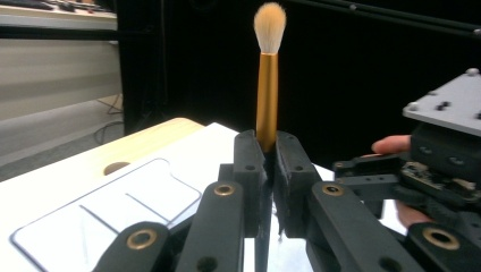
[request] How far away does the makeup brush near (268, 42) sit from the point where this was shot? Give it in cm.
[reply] It's 8.9 cm away.
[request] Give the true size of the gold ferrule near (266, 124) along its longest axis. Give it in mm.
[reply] It measures roughly 37 mm.
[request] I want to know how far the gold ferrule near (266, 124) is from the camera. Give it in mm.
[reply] Maybe 97 mm.
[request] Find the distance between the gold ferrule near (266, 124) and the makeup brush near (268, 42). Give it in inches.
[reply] Around 1.2 in.
